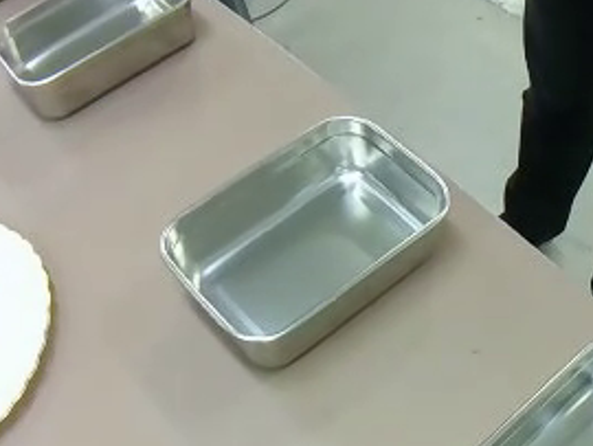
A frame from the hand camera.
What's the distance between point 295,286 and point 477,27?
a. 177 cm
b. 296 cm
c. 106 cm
a. 177 cm
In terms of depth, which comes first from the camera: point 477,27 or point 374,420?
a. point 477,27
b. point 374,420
b. point 374,420
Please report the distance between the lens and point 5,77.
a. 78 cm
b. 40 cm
a. 78 cm
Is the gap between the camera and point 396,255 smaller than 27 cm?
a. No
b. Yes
a. No
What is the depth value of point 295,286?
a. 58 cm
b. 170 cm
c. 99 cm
a. 58 cm
